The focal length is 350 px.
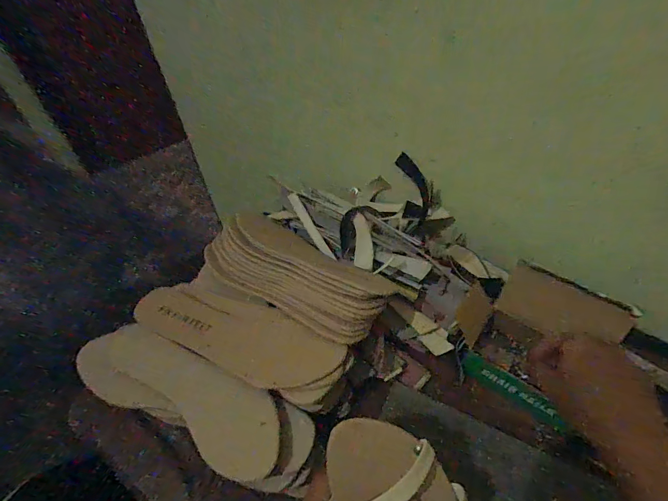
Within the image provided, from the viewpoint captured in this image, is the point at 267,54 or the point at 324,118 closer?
the point at 267,54

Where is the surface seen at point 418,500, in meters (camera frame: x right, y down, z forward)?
(0.063, 0.187, 0.260)

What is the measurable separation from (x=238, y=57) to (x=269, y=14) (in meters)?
0.07

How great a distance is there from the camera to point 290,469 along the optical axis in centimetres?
29.8

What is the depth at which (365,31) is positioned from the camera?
479 mm

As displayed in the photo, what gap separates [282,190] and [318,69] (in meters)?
0.17

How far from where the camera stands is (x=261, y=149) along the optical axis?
0.46 meters

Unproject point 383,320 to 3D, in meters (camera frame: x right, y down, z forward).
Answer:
(0.058, 0.082, 0.410)

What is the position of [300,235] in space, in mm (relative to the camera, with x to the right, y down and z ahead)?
(-46, -20, 468)

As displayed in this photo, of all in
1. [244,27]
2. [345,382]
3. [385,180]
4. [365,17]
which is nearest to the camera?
[345,382]

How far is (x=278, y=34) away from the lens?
42.9 cm

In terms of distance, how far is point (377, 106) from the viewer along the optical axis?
1.725 feet

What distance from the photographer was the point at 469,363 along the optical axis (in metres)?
0.39

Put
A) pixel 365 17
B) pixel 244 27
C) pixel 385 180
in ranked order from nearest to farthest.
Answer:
pixel 244 27 → pixel 365 17 → pixel 385 180

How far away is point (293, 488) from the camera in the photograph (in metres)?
0.30

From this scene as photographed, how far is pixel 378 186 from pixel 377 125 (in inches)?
3.60

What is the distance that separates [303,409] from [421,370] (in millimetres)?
146

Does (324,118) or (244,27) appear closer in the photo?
(244,27)

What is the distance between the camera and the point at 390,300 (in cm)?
42.0

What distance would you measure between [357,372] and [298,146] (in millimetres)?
311

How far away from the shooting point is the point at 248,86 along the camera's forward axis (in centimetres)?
42.2

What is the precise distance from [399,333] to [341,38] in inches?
15.65

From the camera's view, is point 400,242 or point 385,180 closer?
point 400,242
